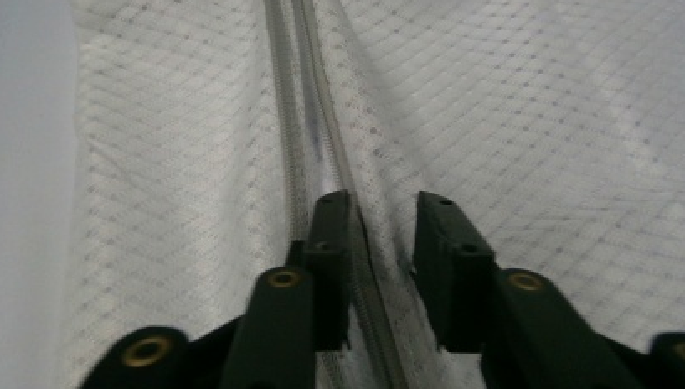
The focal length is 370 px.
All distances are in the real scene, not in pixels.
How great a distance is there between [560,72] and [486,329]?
10.9cm

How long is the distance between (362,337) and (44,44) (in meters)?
0.164

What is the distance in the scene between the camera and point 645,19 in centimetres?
14.2

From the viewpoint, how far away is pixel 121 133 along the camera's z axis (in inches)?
5.00

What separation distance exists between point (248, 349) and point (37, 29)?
0.169 metres

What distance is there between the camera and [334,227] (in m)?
0.077

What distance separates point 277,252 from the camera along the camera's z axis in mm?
90

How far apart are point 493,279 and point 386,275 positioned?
0.087ft

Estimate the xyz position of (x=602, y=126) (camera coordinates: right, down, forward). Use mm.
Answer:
(91, -24, 125)

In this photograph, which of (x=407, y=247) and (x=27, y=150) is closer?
(x=407, y=247)

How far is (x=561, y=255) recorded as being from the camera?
4.31 inches

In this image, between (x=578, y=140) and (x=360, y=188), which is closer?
(x=360, y=188)

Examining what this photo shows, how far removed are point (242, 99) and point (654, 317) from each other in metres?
0.145

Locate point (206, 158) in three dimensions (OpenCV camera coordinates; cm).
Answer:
(-4.6, -1.2, 12.3)

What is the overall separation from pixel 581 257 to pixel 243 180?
0.351ft

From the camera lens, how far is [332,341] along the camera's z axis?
0.069m

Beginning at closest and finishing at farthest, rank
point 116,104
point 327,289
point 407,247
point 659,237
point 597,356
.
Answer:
point 597,356 < point 327,289 < point 407,247 < point 659,237 < point 116,104

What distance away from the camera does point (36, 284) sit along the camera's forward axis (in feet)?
0.362

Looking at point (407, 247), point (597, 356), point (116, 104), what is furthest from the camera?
point (116, 104)

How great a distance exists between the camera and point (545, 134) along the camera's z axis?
0.406ft

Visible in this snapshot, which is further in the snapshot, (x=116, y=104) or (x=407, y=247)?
(x=116, y=104)

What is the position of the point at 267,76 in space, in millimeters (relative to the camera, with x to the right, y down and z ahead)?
(-26, -41, 127)

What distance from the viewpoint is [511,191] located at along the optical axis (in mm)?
117
